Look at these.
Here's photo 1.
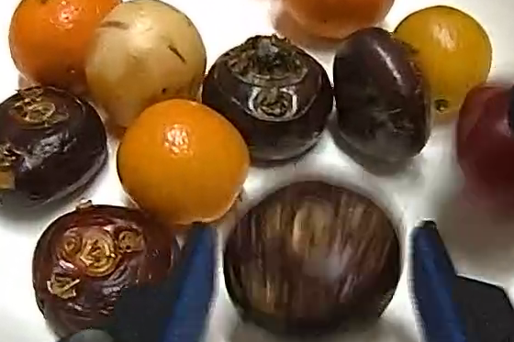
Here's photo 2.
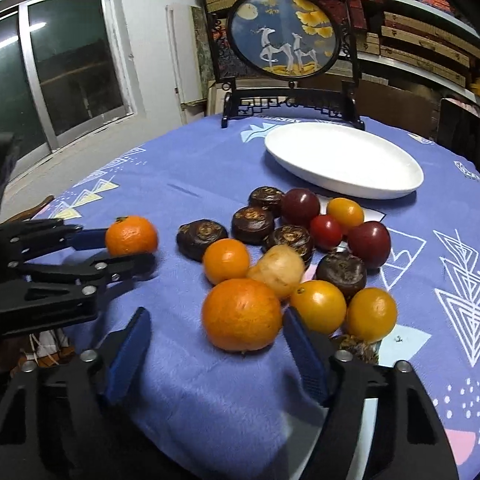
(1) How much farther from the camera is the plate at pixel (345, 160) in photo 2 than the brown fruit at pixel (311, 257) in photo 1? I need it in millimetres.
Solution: 196 mm
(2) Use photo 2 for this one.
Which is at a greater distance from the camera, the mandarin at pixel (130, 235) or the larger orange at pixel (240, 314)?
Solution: The mandarin
